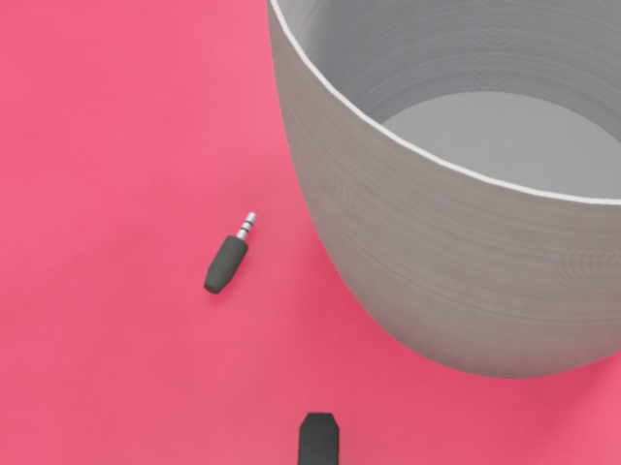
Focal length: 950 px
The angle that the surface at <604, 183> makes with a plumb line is 90 degrees.
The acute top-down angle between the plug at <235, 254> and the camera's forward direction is 25 degrees.
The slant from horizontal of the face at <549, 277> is 88 degrees.
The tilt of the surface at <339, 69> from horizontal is 79 degrees.
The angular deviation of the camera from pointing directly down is 32 degrees.
